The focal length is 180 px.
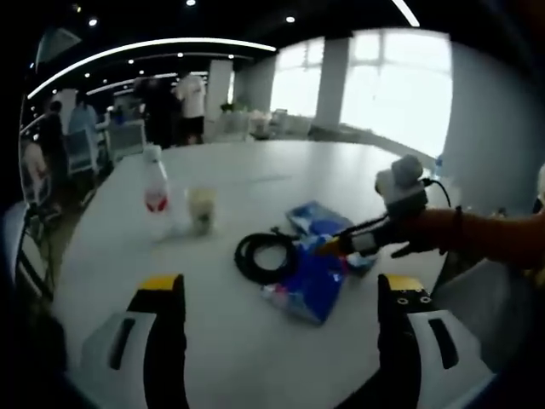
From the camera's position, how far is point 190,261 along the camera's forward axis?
0.871 feet

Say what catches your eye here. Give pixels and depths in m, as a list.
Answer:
- cup [202, 209]: 0.298 m
- blue bag [312, 286]: 0.224 m

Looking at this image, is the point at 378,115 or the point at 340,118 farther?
the point at 340,118

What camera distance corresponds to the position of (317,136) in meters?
2.690

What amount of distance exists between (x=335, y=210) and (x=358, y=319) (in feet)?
0.997

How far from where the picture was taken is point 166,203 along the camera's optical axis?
0.892ft

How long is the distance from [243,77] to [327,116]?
3.922 metres

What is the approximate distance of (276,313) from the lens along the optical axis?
0.210 metres

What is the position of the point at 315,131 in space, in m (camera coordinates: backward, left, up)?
(-2.699, -0.566, 1.091)

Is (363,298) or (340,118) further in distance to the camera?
(340,118)

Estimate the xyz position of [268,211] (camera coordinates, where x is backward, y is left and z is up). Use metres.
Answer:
(-0.431, 0.027, -0.027)

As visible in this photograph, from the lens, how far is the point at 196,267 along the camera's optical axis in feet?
0.847

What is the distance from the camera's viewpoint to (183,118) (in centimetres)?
202.7

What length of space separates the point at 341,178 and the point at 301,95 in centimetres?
330.6

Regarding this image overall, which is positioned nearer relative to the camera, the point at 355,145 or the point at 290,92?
the point at 355,145

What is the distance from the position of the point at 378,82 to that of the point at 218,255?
9.144 feet

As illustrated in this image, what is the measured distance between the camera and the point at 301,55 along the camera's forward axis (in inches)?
116.67

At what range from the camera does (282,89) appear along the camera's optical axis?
12.120 ft
